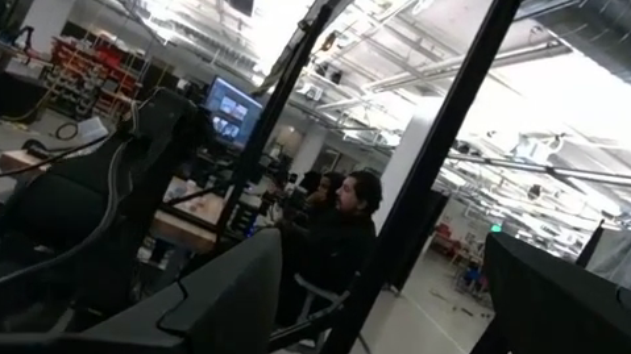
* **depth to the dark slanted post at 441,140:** 2ft
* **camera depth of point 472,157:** 17ft
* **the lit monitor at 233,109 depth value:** 10ft
